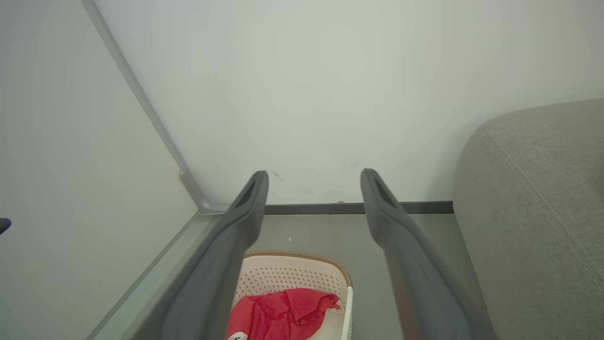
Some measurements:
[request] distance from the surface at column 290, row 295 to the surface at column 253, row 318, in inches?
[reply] Best guess: 4.0 in.
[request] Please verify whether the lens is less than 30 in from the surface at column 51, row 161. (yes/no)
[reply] yes
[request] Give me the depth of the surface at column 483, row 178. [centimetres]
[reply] That's 37.3 cm.
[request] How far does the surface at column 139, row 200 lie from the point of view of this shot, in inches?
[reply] About 26.2 in.
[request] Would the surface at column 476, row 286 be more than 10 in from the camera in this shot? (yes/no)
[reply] yes
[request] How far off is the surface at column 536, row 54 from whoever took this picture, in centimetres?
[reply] Roughly 39.9 cm from the viewpoint.
